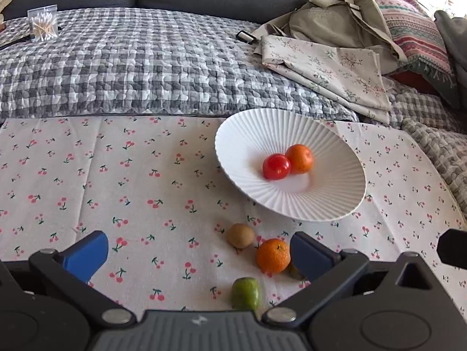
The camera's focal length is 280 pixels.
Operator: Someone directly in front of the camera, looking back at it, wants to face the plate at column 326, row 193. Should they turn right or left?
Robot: left
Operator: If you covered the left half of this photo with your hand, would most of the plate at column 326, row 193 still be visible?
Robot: yes
